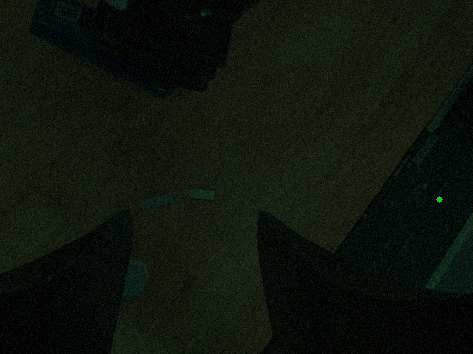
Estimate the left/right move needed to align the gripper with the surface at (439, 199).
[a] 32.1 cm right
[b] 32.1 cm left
a

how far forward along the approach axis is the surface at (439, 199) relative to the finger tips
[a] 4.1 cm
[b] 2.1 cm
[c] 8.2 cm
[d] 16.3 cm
d

